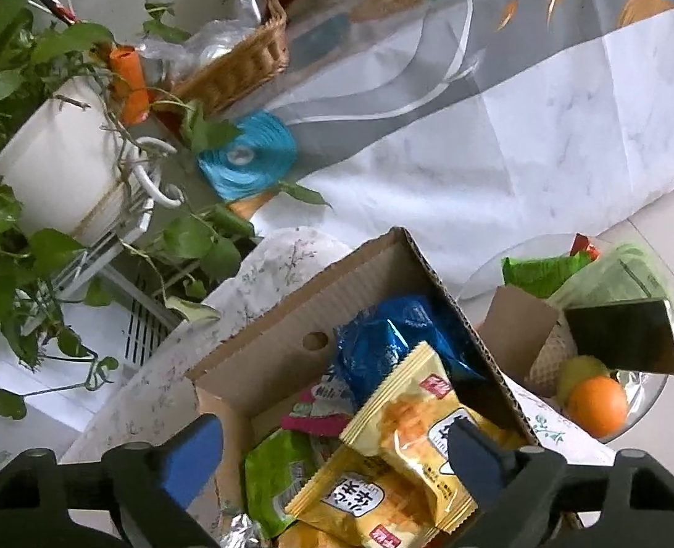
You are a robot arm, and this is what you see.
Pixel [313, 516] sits 21.4 centimetres from the camera.
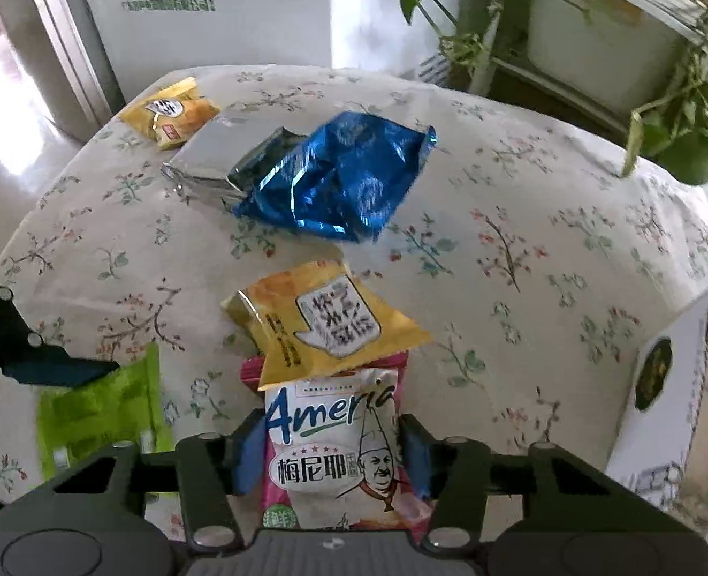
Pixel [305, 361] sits 12.9 centimetres from the camera.
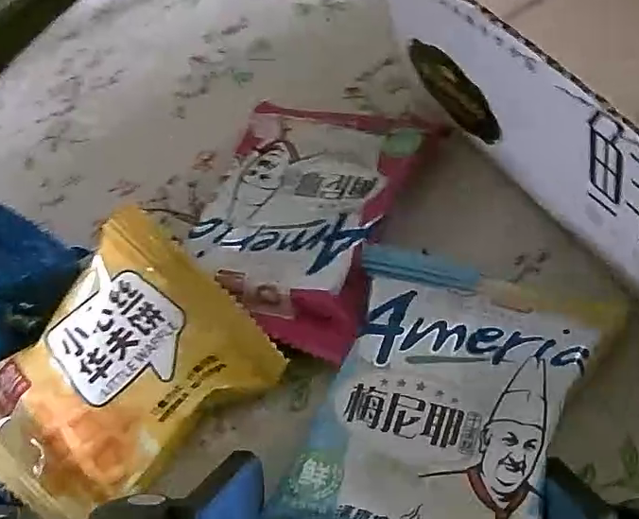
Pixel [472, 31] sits 15.6 centimetres from the camera.
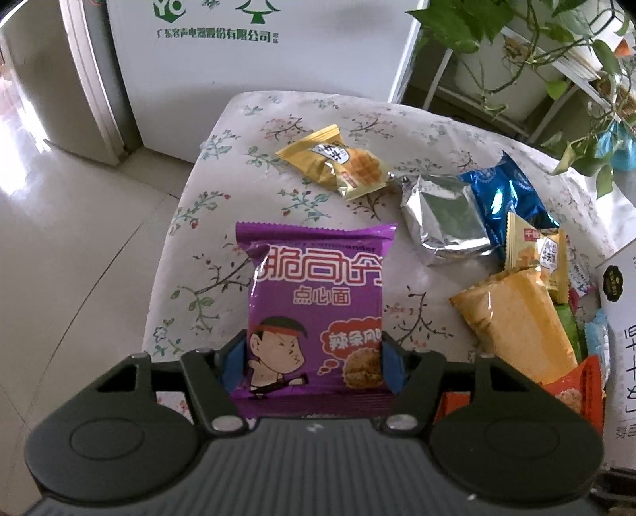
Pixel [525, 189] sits 18.5 centimetres from the camera.
